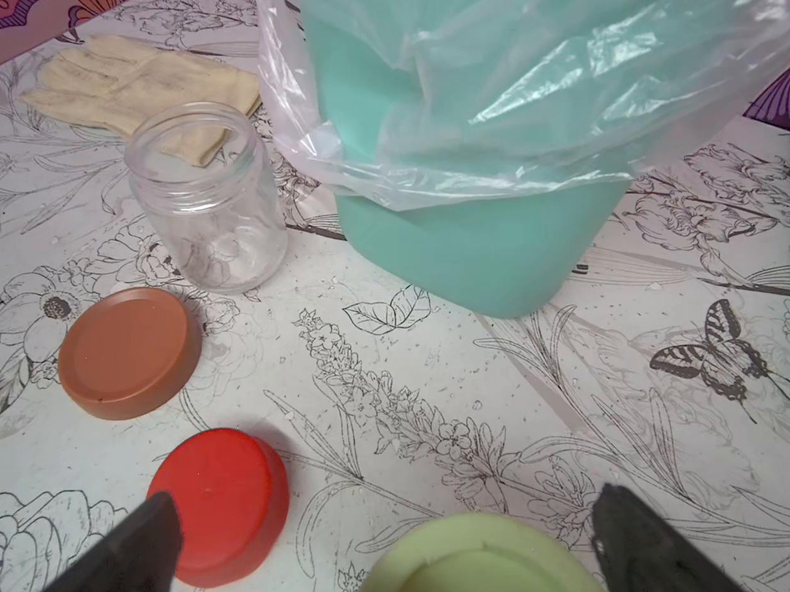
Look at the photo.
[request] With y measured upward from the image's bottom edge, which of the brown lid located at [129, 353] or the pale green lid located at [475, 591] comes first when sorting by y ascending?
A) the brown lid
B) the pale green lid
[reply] B) the pale green lid
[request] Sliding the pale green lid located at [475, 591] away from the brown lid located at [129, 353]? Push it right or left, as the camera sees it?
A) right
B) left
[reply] A) right
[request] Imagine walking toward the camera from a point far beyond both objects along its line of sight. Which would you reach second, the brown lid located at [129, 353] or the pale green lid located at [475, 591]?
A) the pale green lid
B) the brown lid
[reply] A) the pale green lid
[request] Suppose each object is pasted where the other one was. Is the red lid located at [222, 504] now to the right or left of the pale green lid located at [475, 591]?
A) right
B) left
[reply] A) right
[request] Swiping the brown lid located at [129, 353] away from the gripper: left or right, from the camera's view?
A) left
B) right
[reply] A) left
